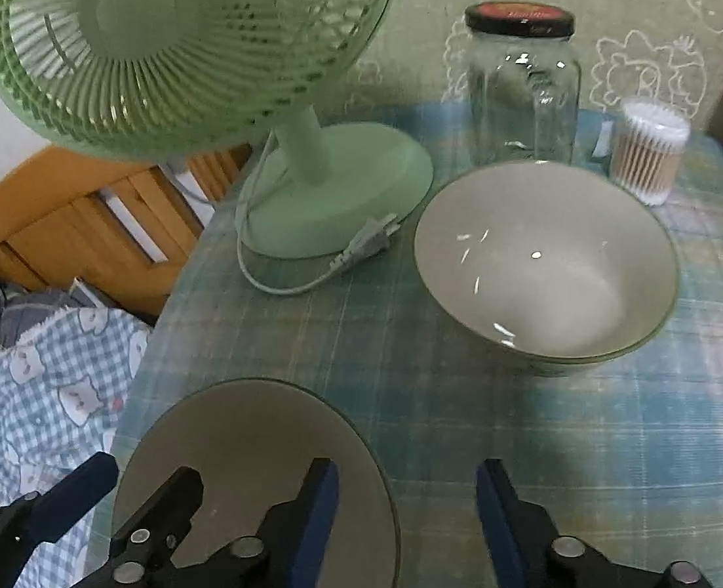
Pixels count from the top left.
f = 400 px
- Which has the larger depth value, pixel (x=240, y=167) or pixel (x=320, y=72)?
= pixel (x=240, y=167)
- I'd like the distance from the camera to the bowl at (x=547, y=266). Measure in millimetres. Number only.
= 204
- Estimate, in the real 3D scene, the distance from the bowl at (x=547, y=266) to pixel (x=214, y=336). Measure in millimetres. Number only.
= 220
